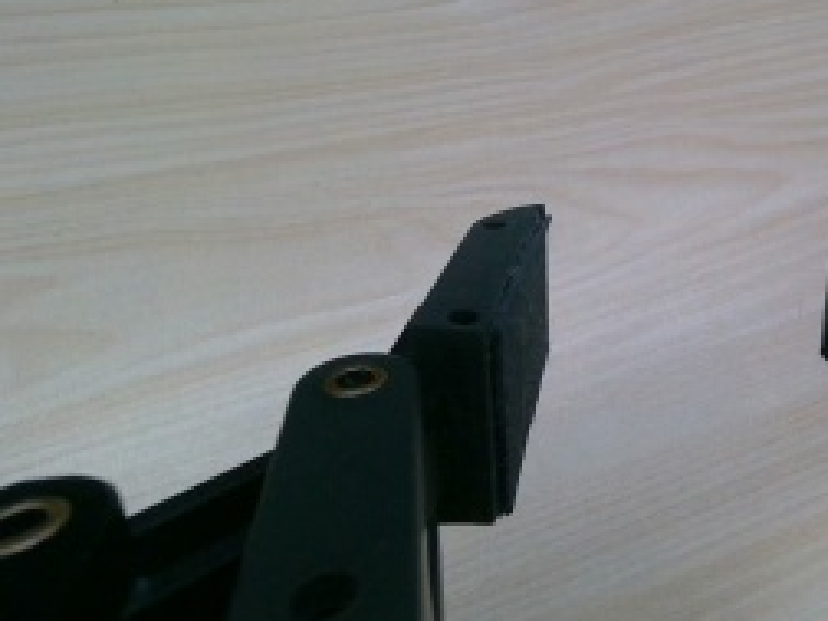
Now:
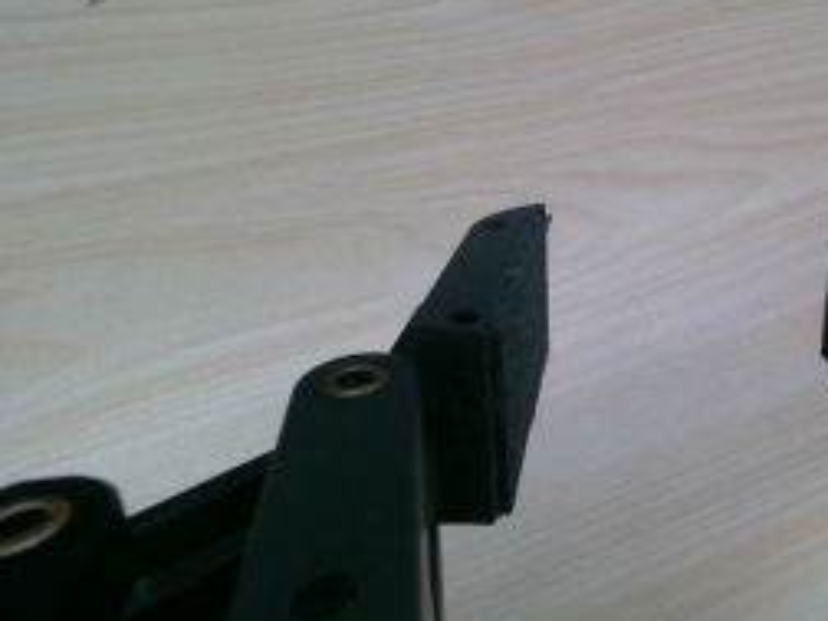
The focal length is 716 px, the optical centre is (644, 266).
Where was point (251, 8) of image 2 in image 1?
[275, 3]
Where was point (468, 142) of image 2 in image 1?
[490, 139]
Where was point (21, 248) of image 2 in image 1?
[52, 237]
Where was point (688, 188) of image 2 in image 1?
[708, 187]
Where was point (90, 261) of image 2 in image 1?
[119, 251]
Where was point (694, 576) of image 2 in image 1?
[716, 571]
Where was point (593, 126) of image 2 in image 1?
[613, 124]
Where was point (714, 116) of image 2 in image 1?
[734, 116]
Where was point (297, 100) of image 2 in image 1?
[321, 94]
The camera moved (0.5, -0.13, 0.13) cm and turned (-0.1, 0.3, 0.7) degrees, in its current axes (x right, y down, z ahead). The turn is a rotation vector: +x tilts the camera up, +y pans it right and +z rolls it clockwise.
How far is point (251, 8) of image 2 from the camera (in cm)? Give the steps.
Same point in image 1: (275, 3)
Lens distortion: small
With the camera's turn undone = (275, 3) rotated by (0.1, -0.3, -0.7) degrees = (267, 5)
Parallax in x = 267 - 251 = 16 px
Pixels from centre = 267 - 644 = -377 px
Depth = (focal length × move right - pixels from centre × move ahead) / parallax = (716 × 0.5 - (-377) × 0.13) / 16 = (358 - (-49.01)) / 16 = 407.01 / 16 = 25.4 cm
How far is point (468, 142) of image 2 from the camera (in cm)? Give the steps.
Same point in image 1: (490, 139)
Lens distortion: small
With the camera's turn undone = (490, 139) rotated by (0.1, -0.3, -0.7) degrees = (484, 139)
Parallax in x = 484 - 468 = 16 px
Pixels from centre = 484 - 644 = -160 px
Depth = (focal length × move right - pixels from centre × move ahead) / parallax = (716 × 0.5 - (-160) × 0.13) / 16 = (358 - (-20.8)) / 16 = 378.8 / 16 = 23.7 cm
